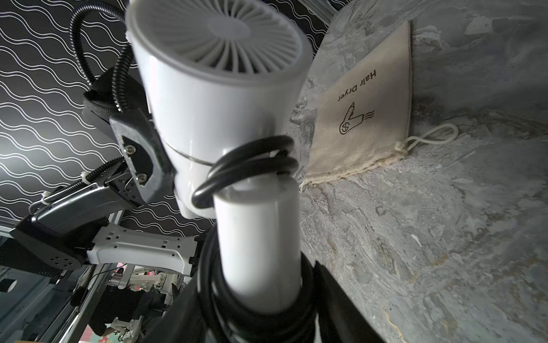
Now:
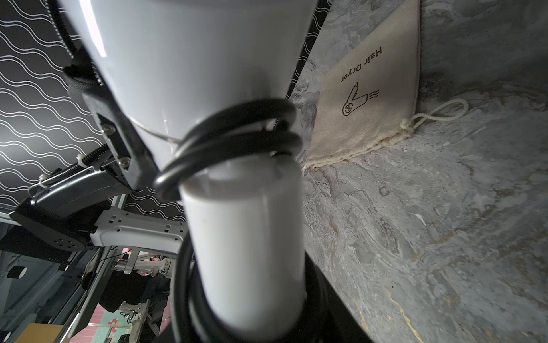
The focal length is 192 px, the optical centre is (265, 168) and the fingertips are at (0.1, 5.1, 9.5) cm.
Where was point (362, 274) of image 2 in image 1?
[360, 295]
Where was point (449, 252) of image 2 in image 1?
[444, 274]
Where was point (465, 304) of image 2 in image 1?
[462, 329]
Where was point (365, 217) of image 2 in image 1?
[362, 236]
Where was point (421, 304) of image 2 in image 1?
[419, 328]
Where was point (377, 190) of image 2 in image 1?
[374, 209]
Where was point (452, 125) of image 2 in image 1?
[443, 148]
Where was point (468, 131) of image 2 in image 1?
[459, 155]
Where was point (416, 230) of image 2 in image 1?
[412, 251]
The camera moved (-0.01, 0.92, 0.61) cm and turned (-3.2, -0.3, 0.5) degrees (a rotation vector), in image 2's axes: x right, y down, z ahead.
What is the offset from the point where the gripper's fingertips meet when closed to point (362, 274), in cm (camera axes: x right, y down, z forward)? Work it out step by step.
Same point in image 1: (360, 295)
Lens distortion: small
With the camera's turn undone = (360, 295) rotated by (3.2, 0.3, -0.5) degrees = (359, 280)
Disparity in y = 280 - 274 = 6 px, too small to triangulate
Depth by eye: about 23.6 cm
Right of the camera: about 12.0 cm
Down from the camera: about 12.2 cm
From the fingertips = (right, down, depth) - fingertips = (12.0, 12.2, 23.6) - (0.1, 5.1, 9.5) = (11.9, 7.1, 14.1) cm
Between the fingers? no
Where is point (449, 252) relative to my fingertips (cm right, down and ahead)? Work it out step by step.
Same point in image 1: (444, 274)
Lens distortion: small
With the camera's turn undone = (444, 274) rotated by (3.2, 0.3, -0.5) degrees = (442, 259)
Disparity in x = 442 - 449 = -7 px, too small to triangulate
Depth by eye: about 17.4 cm
Right of the camera: about 16.8 cm
Down from the camera: about 7.2 cm
From the fingertips = (right, down, depth) - fingertips = (16.8, 7.2, 17.4) - (0.1, 5.1, 9.5) = (16.7, 2.1, 7.9) cm
Between the fingers? no
